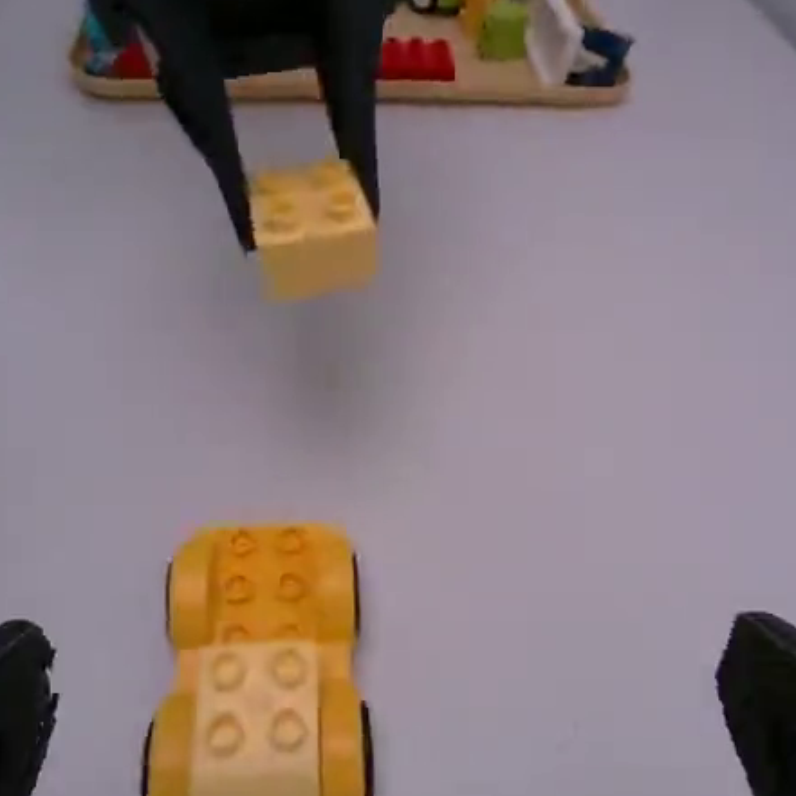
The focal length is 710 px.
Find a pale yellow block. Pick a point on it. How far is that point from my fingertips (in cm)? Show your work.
Where the fingertips would meet: at (390, 657), depth ≈ 9.5 cm
Pale yellow block: at (257, 719), depth ≈ 18.5 cm
Ahead = object depth − fingertip depth = 18.5 − 9.5 = 9.0 cm
Right of the fingertips ≈ -3.4 cm
Down from the fingertips ≈ 5.0 cm
Distance = √(ahead² + right² + down²) = √(9.0² + (-3.4)² + 5.0²) = 10.8 cm
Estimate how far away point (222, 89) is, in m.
0.193
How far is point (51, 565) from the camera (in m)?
0.247
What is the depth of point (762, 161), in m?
0.455
